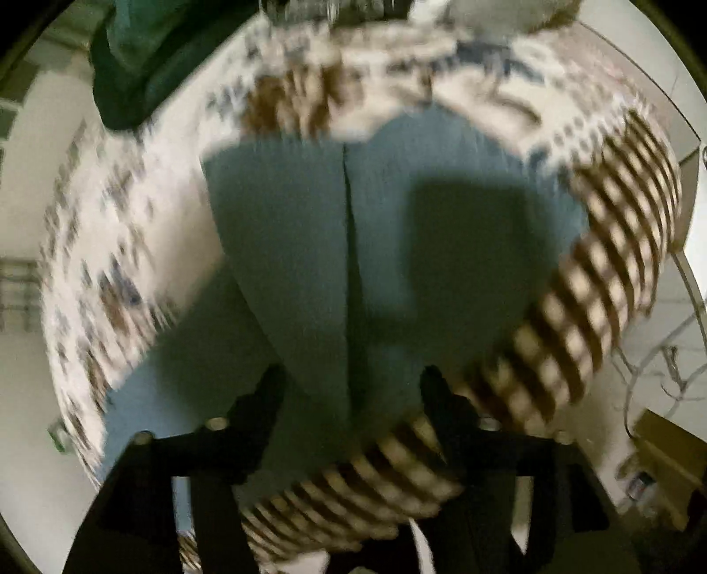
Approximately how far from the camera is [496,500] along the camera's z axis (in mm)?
47

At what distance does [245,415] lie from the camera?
0.261 ft

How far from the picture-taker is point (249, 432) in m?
0.073

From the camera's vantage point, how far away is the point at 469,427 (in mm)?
71

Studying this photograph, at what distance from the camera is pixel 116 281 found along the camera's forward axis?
0.834 feet

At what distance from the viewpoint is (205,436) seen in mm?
66

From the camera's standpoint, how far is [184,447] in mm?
60

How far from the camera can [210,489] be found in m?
0.049
